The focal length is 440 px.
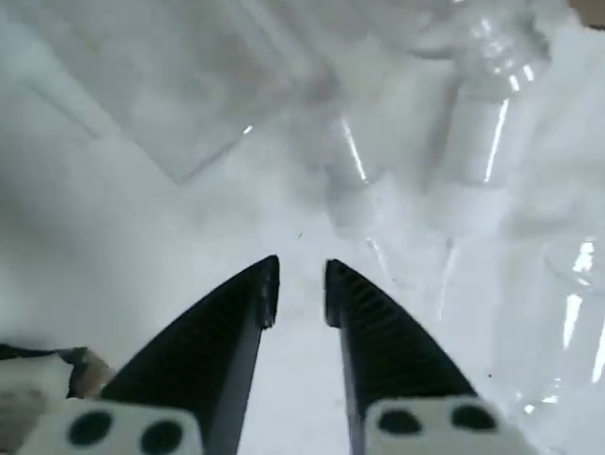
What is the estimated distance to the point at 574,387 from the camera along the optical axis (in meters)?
0.202

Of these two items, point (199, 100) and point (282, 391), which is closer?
point (199, 100)

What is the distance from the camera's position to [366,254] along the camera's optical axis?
169 millimetres

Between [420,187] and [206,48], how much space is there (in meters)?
0.085

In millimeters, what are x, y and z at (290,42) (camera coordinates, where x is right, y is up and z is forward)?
(-4, 57, 136)

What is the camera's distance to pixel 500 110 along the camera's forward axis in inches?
5.61

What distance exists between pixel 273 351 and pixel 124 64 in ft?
0.396

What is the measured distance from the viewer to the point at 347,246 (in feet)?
0.546

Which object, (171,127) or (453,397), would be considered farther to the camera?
(171,127)

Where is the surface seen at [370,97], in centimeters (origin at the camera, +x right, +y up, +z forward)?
(2.2, 4.3, 14.4)

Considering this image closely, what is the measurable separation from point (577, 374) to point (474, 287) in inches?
2.86

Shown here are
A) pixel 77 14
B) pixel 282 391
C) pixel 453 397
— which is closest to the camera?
pixel 453 397

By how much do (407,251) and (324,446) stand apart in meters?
0.111

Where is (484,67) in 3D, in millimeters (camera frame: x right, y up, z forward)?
(57, 50, 136)

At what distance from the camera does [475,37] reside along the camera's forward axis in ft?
0.430

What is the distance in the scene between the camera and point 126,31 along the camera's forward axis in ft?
0.443

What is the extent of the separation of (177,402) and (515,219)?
0.136 metres

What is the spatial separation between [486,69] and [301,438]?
0.177 m

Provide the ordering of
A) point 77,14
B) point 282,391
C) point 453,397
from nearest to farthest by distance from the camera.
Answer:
point 453,397, point 77,14, point 282,391

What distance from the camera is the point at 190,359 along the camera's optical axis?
0.095 m

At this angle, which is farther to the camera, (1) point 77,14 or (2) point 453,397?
(1) point 77,14

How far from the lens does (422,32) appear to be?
13.4 cm

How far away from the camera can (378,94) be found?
0.143 meters
